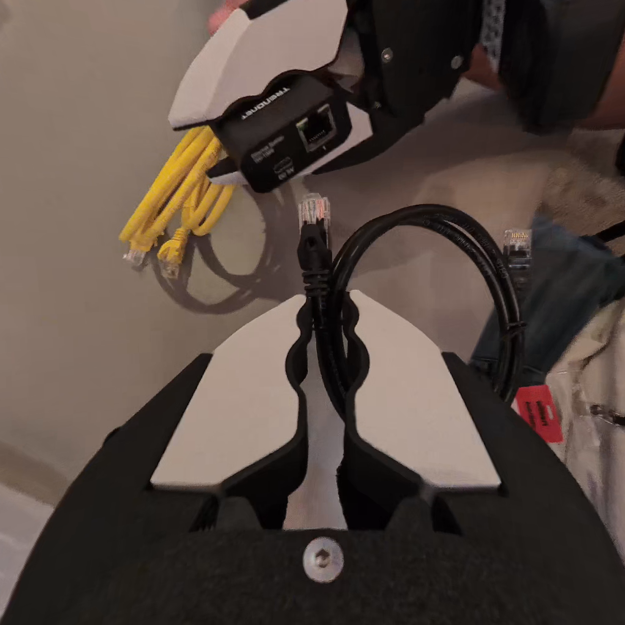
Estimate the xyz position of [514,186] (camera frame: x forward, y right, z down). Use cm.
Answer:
(31.5, 19.2, -11.9)

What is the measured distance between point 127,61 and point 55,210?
5.80 inches

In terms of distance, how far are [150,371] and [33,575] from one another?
0.782ft

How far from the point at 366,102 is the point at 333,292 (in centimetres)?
11.5

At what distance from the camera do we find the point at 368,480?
70 millimetres

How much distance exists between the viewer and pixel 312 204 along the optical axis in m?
0.136

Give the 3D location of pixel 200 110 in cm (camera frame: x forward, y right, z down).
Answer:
(15.6, -4.9, -8.9)

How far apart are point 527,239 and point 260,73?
6.10 inches

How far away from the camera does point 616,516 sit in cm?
25.3

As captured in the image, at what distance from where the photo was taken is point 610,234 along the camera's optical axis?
0.720 m

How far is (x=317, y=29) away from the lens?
0.149m

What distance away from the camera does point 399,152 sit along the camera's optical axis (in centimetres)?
31.5

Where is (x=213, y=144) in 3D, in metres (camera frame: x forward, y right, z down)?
(0.189, -0.052, -0.090)

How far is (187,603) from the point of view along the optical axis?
0.044 metres

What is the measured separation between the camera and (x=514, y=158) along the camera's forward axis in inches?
12.59

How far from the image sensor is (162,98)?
0.311 m

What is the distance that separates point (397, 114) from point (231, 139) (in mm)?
95

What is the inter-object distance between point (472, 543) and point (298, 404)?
0.042 metres
